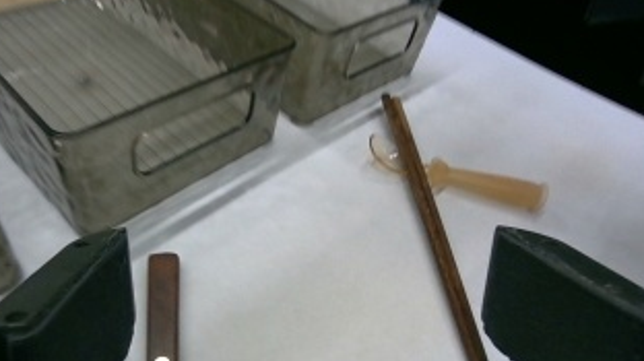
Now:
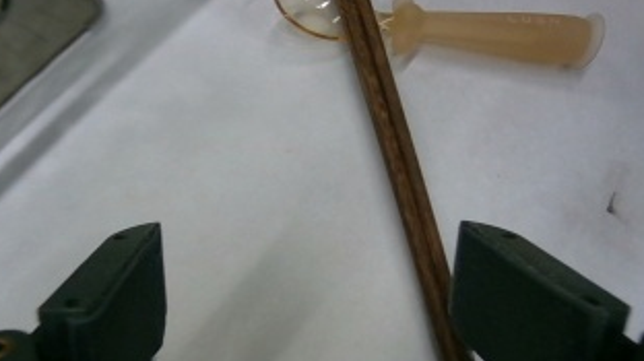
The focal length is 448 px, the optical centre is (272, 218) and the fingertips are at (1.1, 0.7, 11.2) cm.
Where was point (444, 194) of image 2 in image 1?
[461, 260]
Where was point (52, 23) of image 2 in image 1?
[252, 138]
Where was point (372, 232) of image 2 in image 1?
[419, 269]
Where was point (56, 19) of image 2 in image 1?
[250, 138]
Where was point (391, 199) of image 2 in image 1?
[430, 255]
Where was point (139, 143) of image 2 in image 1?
[288, 203]
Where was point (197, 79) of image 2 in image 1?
[320, 179]
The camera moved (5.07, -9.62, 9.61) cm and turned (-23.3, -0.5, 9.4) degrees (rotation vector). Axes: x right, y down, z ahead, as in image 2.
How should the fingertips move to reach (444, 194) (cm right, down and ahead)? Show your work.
In image 1: (461, 260)
Lens distortion: small
Without the rotation = (461, 260) rotated by (23.3, 0.5, -9.4) degrees = (466, 38)
Parallax in y = 38 − 194 = -156 px
Pixels from centre = 38 − 218 = -180 px
Depth = (focal length × move down − pixels from centre × move ahead) ÷ parallax = (448 × (-9.62) − (-180) × 9.61) ÷ (-156) = (-4309.76 − (-1729.8)) ÷ (-156) = -2579.96 ÷ (-156) = 16.5 cm
Right of the camera = (x − centre x) × depth ÷ focal length = (444 − 272) × 16.5 ÷ 448 = 6.3 cm
Down from the camera = (y − centre y) × depth ÷ focal length = (194 − 218) × 16.5 ÷ 448 = -0.9 cm
From the fingertips = (right, down, depth) − fingertips = (6.3, -0.9, 16.5) − (1.1, 0.7, 11.2) = (5.2, -1.6, 5.3) cm
Between the fingers? no
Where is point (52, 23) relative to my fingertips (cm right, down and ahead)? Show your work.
In image 1: (252, 138)
Lens distortion: small
Without the rotation = (252, 138) rotated by (23.3, 0.5, -9.4) degrees = (221, -71)
Parallax in x = 221 − 52 = 169 px
Pixels from centre = 221 − 272 = -51 px
Depth = (focal length × move right − pixels from centre × move ahead) ÷ parallax = (448 × 5.07 − (-51) × 9.61) ÷ 169 = (2271.36 − (-490.11)) ÷ 169 = 2761.47 ÷ 169 = 16.3 cm
Right of the camera = (x − centre x) × depth ÷ focal length = (52 − 272) × 16.3 ÷ 448 = -8.0 cm
Down from the camera = (y − centre y) × depth ÷ focal length = (23 − 218) × 16.3 ÷ 448 = -7.1 cm
From the fingertips = (right, down, depth) − fingertips = (-8.0, -7.1, 16.3) − (1.1, 0.7, 11.2) = (-9.1, -7.8, 5.1) cm
Between the fingers? no
